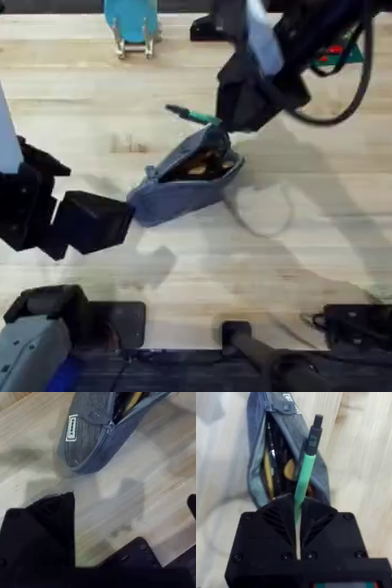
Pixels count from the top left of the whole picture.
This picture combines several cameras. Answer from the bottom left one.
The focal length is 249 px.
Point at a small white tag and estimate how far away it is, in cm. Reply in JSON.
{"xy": [73, 427], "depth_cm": 34.5}
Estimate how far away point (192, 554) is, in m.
0.432
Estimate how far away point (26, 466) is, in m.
0.385
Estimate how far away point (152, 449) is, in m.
0.413
